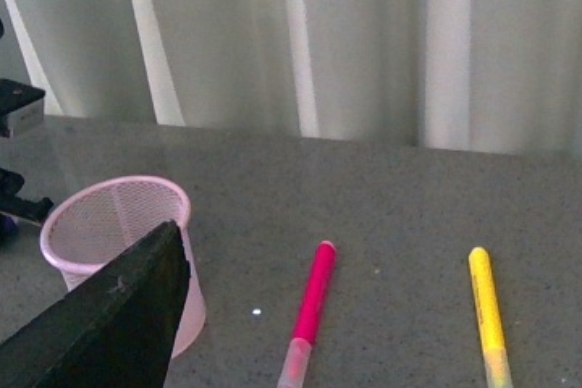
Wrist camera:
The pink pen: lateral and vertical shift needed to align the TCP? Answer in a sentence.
Aiming the tool tip at the pink pen without moving forward requires 6.5 cm left and 29.4 cm down.
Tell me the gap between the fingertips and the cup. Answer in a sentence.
The distance separating the cup from the fingertips is 40.2 cm.
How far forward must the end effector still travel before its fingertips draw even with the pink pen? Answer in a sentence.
Along the gripper's pointing direction, the pink pen lies ahead of the fingertips by 23.2 cm.
